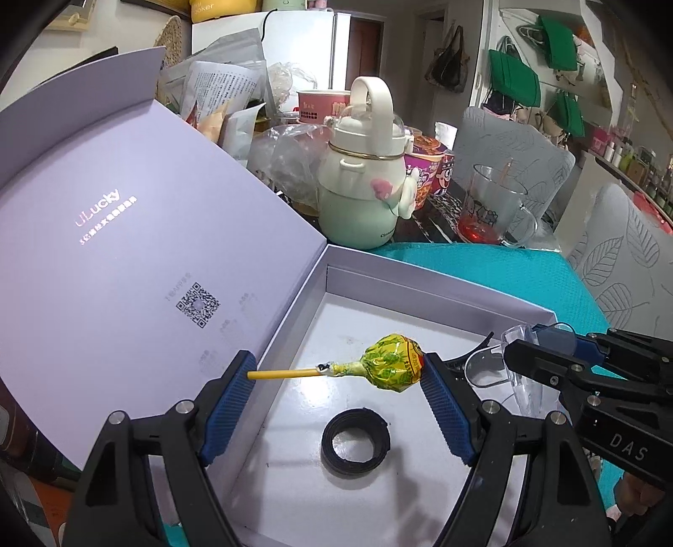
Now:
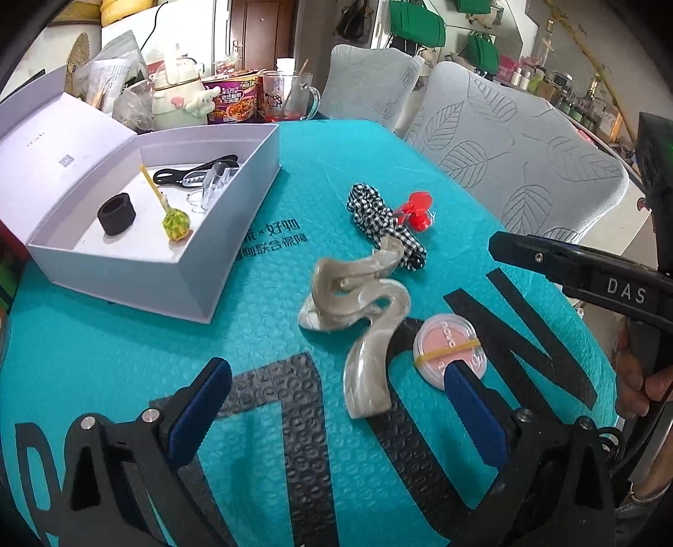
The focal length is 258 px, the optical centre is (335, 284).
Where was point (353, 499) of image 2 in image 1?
out of view
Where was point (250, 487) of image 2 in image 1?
out of view
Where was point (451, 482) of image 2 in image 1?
out of view
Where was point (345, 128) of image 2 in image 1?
[548, 272]
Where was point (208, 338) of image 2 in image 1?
out of view
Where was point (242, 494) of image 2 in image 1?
out of view
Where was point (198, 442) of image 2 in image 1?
on the gripper
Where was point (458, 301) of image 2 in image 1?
out of view
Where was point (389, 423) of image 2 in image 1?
out of view
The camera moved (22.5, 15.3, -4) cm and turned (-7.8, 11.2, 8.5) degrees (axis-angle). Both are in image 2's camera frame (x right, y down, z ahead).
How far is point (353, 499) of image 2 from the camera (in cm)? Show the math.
In image 1: out of view, so can't triangulate
Depth by eye ≈ 10.1 cm
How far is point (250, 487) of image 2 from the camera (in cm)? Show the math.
In image 1: out of view, so can't triangulate
Depth by eye ≈ 9.9 cm
